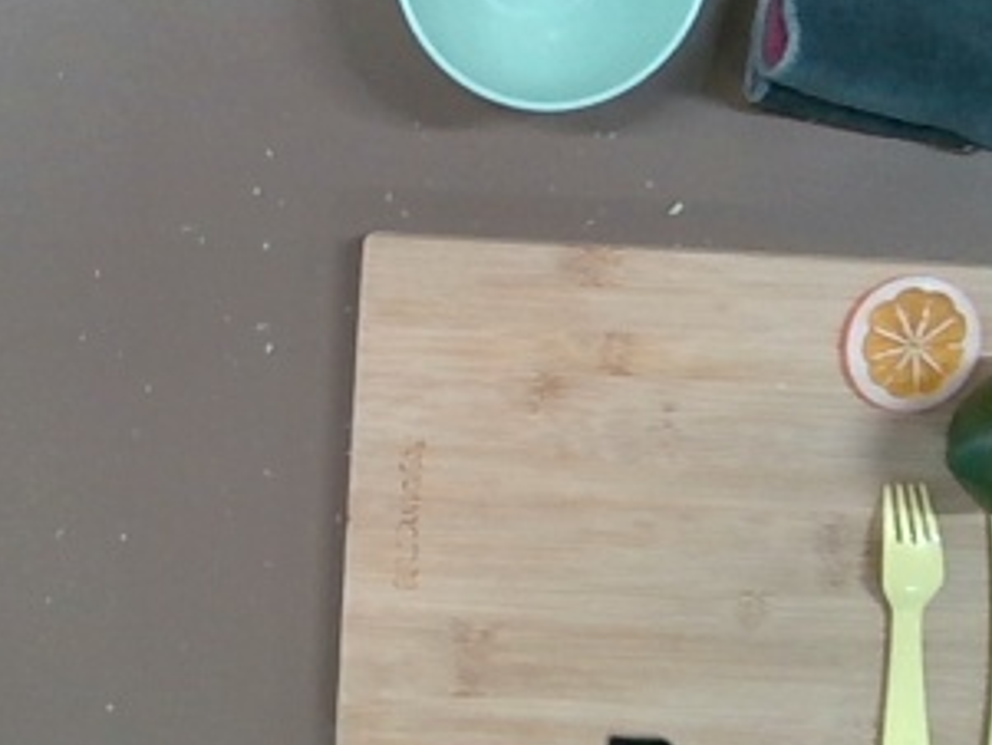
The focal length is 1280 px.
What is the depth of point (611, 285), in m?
0.535
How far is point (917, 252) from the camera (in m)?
0.542
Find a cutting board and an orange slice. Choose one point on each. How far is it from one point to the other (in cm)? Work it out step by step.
Cutting board: at (621, 459), depth ~ 54.7 cm
Orange slice: at (914, 337), depth ~ 53.1 cm
Difference across the image ~ 13.0 cm
Depth difference = 54.7 - 53.1 = 1.6 cm
Straight-line distance = sqrt(difference across the image**2 + depth difference**2) = sqrt(13.0**2 + 1.6**2) = 13.1 cm
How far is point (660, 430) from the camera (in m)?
0.545
